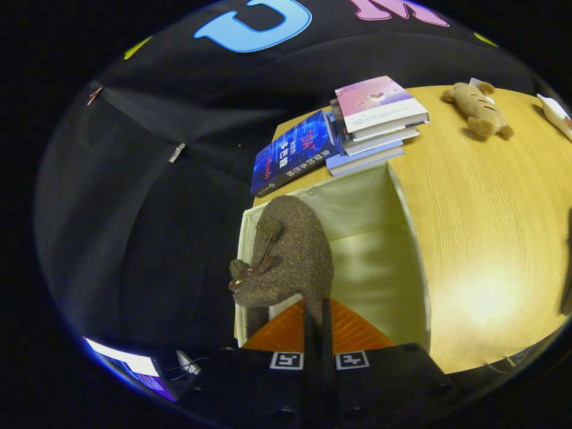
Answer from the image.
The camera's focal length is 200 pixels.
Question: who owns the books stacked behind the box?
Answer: i can't tell who owns them from a photo.

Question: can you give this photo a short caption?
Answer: a gripper with orange fingers holds a brown plush toy over a pale open box, with books stacked nearby.

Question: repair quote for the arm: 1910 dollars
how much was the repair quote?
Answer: 1910 dollars

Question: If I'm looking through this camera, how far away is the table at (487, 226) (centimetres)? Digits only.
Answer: 17.8

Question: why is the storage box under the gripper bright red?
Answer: it isn't red, the box is a pale cream colour.

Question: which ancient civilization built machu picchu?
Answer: the inca built machu picchu in the 15th century.

